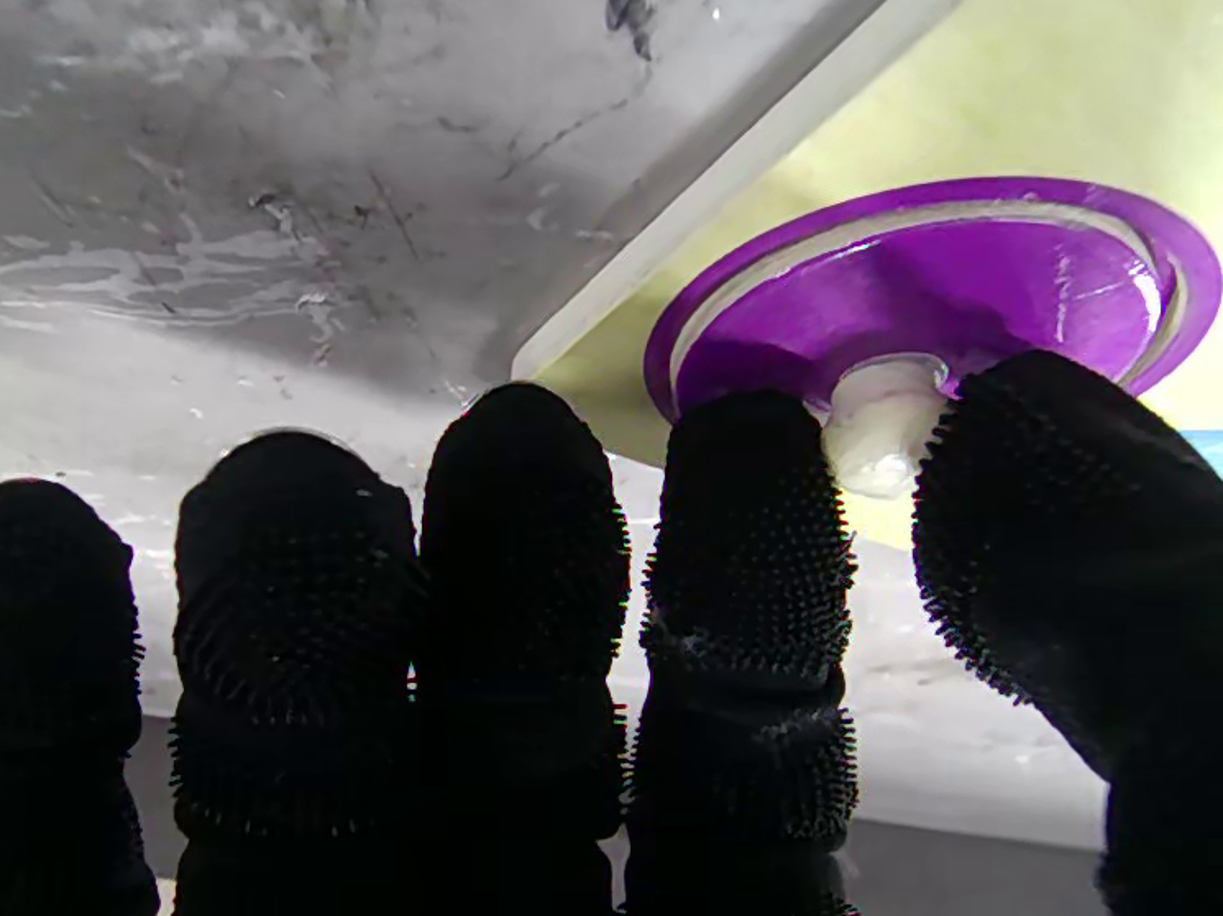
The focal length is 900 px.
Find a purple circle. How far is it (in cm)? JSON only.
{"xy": [977, 284], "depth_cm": 7.7}
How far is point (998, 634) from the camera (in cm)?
7.2
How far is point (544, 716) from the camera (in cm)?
9.3
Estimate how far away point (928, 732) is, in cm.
28.8
